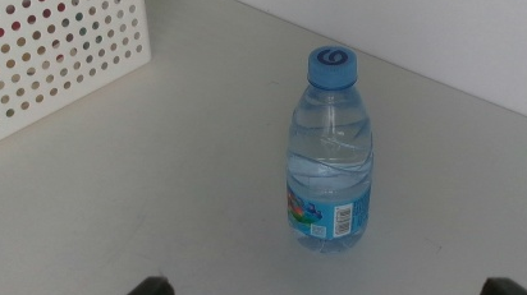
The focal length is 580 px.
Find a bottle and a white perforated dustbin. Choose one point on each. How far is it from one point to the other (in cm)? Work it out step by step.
Bottle: pixel (331, 155), depth ≈ 38.4 cm
White perforated dustbin: pixel (19, 49), depth ≈ 52.9 cm
Difference in the image plane ≈ 29.3 cm
Depth difference = 52.9 − 38.4 = 14.5 cm
Straight-line distance = √(difference in the image plane² + depth difference²) = √(29.3² + 14.5²) = 32.7 cm
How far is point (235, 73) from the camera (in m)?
0.67
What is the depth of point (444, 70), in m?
0.62
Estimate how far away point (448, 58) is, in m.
0.61
